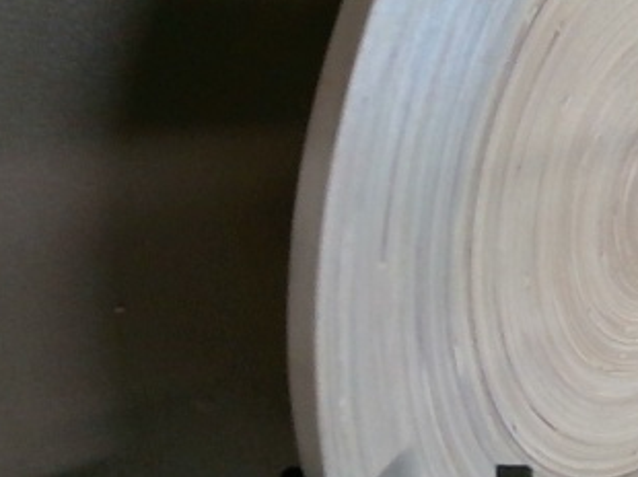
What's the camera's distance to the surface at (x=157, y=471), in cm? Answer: Somewhere near 18.1cm.
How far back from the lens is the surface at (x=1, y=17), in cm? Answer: Estimated at 14.5cm.
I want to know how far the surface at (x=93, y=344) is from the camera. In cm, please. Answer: Maybe 16.7cm.
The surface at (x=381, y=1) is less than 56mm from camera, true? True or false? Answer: False
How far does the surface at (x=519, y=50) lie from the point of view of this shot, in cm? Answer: It's about 17.9cm away.
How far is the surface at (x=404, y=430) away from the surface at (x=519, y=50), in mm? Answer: Close to 89mm.
